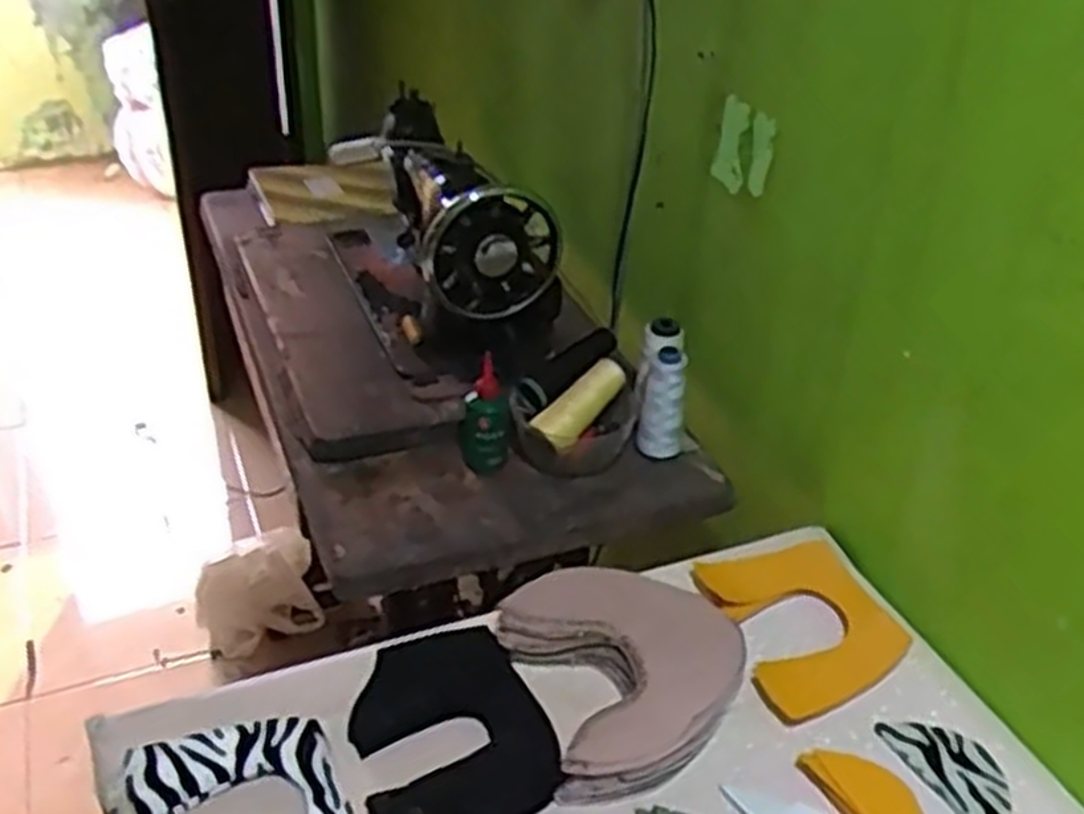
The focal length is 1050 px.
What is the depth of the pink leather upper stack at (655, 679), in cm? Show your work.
Opposite edges: (498, 641), (745, 641)
Actual span ≈ 18.5 cm
Span in pixels = 745 - 498 = 247 px
Depth = focal length * actual span / span in pixels = 1050 * 18.5 / 247 = 78.6 cm
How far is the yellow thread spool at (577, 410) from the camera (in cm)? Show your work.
Opposite edges: (544, 437), (623, 369)
Actual span ≈ 10.2 cm
Span in pixels = sqrt((623 - 544)^2 + (437 - 369)^2) = 104 px
Depth = focal length * actual span / span in pixels = 1050 * 10.2 / 104 = 103.0 cm
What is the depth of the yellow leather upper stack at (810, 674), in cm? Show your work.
Opposite edges: (745, 555), (835, 709)
Actual span ≈ 14.4 cm
Span in pixels = sqrt((835 - 745)^2 + (709 - 555)^2) = 178 px
Depth = focal length * actual span / span in pixels = 1050 * 14.4 / 178 = 84.9 cm
